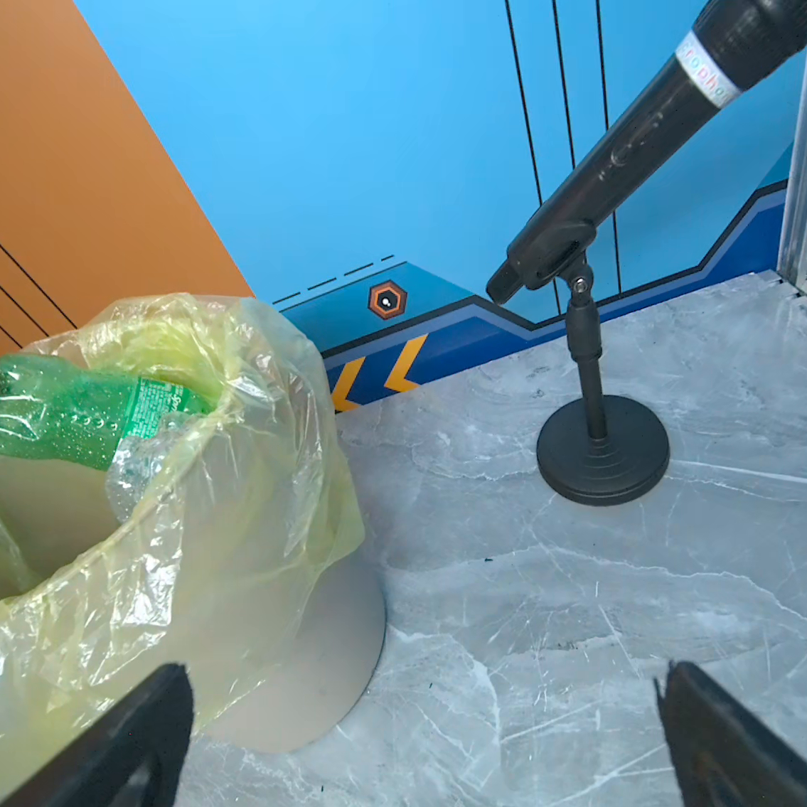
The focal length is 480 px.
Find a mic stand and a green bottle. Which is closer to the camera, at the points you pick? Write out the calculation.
Mic stand: pixel (604, 439), depth ≈ 42.7 cm
Green bottle: pixel (59, 410), depth ≈ 28.2 cm
Depths: 28.2 < 42.7
Answer: green bottle
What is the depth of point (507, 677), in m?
0.344
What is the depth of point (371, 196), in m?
0.480
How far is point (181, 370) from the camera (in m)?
0.324
